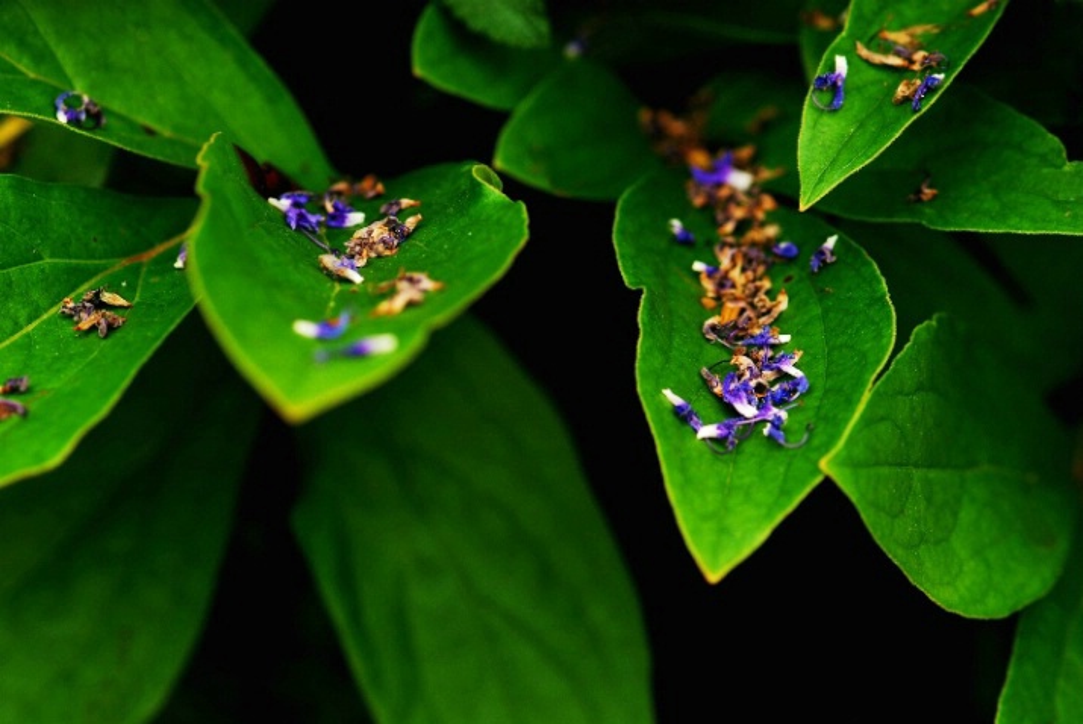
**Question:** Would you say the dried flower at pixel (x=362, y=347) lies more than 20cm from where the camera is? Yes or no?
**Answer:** Yes

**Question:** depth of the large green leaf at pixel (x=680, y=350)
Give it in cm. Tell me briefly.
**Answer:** 36.3cm, roughly.

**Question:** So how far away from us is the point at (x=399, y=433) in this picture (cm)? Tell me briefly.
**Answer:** 48.7cm.

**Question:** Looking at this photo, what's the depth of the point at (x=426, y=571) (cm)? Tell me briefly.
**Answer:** Roughly 47.5cm.

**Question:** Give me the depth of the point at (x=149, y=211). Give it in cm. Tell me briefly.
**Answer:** Approximately 41.3cm.

